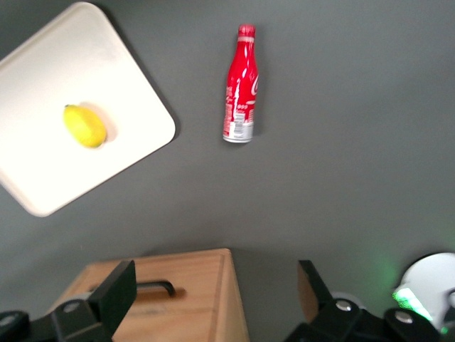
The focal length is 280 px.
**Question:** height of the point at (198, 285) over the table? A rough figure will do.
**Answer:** 110 mm

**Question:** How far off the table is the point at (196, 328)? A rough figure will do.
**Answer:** 198 mm

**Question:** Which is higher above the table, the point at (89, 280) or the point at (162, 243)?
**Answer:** The point at (89, 280)

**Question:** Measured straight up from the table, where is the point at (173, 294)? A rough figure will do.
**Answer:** 128 mm

